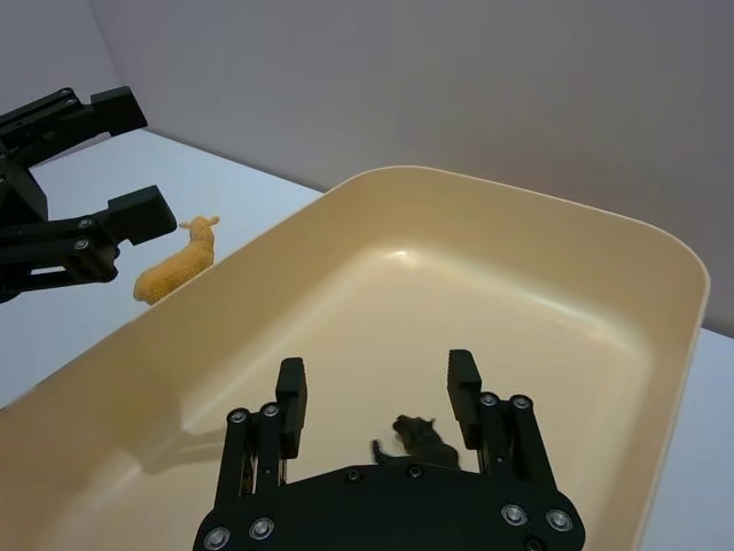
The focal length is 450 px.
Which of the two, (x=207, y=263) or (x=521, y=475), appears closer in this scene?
(x=521, y=475)

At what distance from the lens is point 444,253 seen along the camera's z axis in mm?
374

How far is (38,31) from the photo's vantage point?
0.570 meters

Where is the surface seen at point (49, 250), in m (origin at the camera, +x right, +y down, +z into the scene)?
(-0.113, -0.009, 0.161)

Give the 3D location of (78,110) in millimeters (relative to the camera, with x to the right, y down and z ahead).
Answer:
(-132, -76, 206)

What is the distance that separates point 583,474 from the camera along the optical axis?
0.234 metres

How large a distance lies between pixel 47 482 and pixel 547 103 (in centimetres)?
36.1

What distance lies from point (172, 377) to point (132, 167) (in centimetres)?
41.7

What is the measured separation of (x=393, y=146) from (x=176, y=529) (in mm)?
323

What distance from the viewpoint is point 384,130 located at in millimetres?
395

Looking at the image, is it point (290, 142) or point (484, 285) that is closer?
point (484, 285)

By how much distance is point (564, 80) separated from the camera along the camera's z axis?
0.277 meters

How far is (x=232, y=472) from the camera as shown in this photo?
127mm

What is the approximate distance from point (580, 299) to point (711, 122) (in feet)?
0.426

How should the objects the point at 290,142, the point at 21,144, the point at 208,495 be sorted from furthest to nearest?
the point at 290,142 > the point at 208,495 > the point at 21,144

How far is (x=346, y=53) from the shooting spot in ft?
1.212

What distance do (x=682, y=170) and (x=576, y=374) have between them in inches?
5.44

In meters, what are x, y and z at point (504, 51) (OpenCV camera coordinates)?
(0.090, -0.145, 0.289)

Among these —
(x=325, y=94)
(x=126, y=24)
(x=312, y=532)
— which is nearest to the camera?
(x=312, y=532)

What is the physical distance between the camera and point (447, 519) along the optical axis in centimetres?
10.1

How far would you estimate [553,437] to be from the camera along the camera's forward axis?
255 mm

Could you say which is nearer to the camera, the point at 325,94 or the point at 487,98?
the point at 487,98

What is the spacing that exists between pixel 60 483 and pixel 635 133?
0.378 metres
